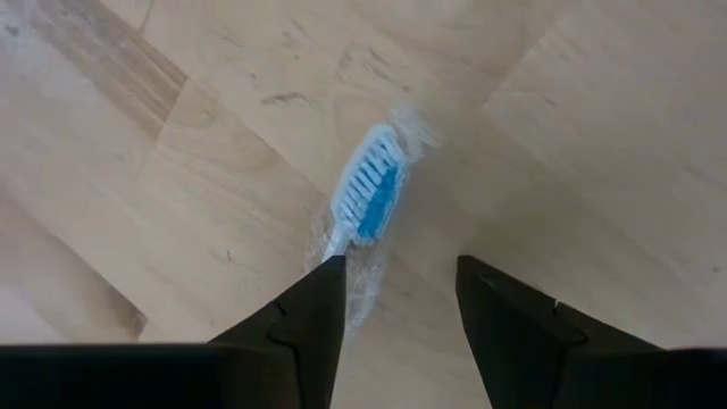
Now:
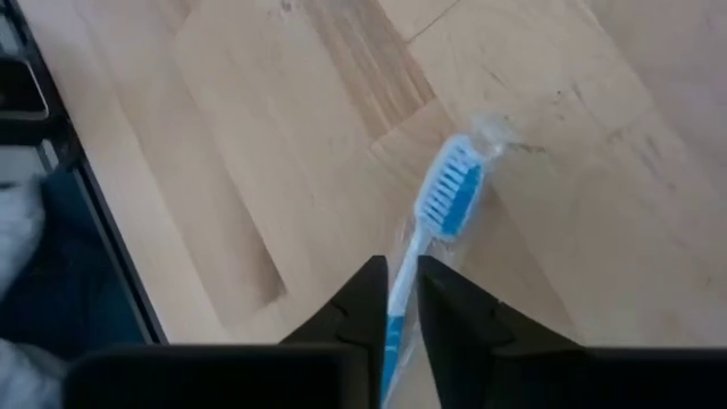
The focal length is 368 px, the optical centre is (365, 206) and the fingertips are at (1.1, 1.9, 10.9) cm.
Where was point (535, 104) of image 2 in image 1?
[269, 52]
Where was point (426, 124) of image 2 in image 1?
[192, 107]
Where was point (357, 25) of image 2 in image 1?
[88, 28]
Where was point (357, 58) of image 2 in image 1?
[103, 63]
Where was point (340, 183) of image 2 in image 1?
[145, 194]
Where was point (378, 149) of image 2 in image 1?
[163, 148]
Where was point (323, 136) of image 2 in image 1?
[110, 154]
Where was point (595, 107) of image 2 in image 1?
[319, 36]
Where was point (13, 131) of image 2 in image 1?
out of view
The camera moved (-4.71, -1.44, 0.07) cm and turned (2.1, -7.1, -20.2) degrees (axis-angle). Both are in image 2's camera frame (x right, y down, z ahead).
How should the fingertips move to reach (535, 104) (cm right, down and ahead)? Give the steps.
In image 1: (269, 52)
Lens distortion: small
With the camera's turn undone = (269, 52) rotated by (-2.1, 7.1, 20.2) degrees = (371, 55)
Shift in x = 371 - 535 = -164 px
Pixels from centre = 371 - 365 = 6 px
Depth = (focal length * move right - pixels from centre * move ahead) / shift = (368 * (-4.71) - 6 * 0.07) / (-164) = (-1733.28 - 0.42) / (-164) = -1733.7 / (-164) = 10.6 cm
Right of the camera = (x - centre x) * depth / focal length = (535 - 365) * 10.6 / 368 = 4.9 cm
Down from the camera = (y - centre y) * depth / focal length = (104 - 206) * 10.6 / 368 = -2.9 cm
From the fingertips = (right, down, depth) - fingertips = (4.9, -2.9, 10.6) - (1.1, 1.9, 10.9) = (3.8, -4.8, -0.3) cm
Would closing now pinch that exact spot? no
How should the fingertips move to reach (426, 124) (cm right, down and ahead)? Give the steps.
In image 1: (192, 107)
Lens distortion: small
With the camera's turn undone = (192, 107) rotated by (-2.1, 7.1, 20.2) degrees = (285, 82)
Shift in x = 285 - 426 = -141 px
Pixels from centre = 285 - 365 = -80 px
Depth = (focal length * move right - pixels from centre * move ahead) / shift = (368 * (-4.71) - (-80) * 0.07) / (-141) = (-1733.28 - (-5.6)) / (-141) = -1727.68 / (-141) = 12.3 cm
Right of the camera = (x - centre x) * depth / focal length = (426 - 365) * 12.3 / 368 = 2.0 cm
Down from the camera = (y - centre y) * depth / focal length = (124 - 206) * 12.3 / 368 = -2.7 cm
From the fingertips = (right, down, depth) - fingertips = (2.0, -2.7, 12.3) - (1.1, 1.9, 10.9) = (0.9, -4.6, 1.4) cm
Would closing now pinch that exact spot? no
